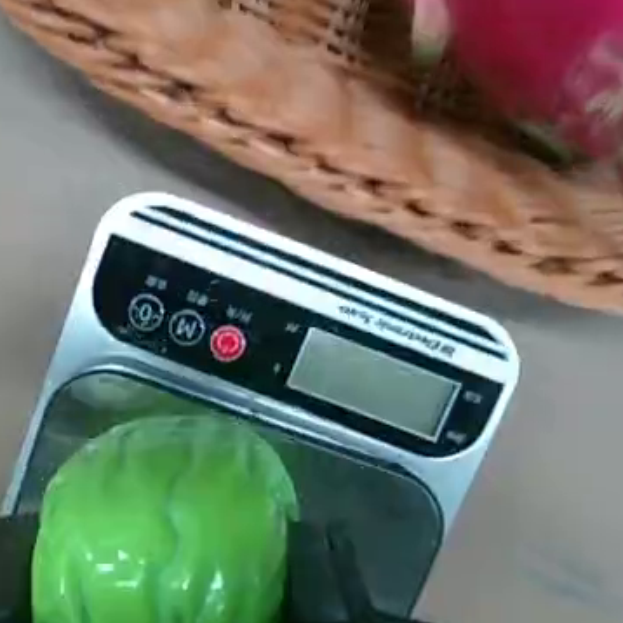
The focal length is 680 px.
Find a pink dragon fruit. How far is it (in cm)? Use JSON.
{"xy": [611, 26], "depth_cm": 12.9}
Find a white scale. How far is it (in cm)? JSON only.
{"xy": [378, 383], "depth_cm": 22.3}
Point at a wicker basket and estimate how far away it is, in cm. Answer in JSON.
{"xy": [239, 23], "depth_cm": 20.7}
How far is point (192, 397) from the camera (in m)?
0.223
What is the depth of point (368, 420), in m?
0.225
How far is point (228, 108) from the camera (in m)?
0.169
